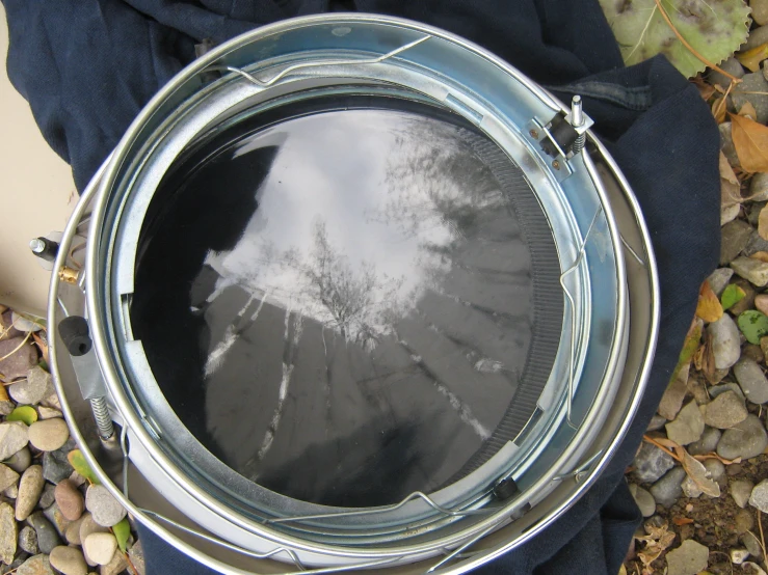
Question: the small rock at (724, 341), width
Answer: About 18 mm

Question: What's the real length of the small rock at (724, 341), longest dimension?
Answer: About 34 mm

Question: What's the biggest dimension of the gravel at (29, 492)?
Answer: About 38 mm

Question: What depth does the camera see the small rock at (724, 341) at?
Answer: About 681 mm

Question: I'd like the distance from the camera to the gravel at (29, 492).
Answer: About 710 mm

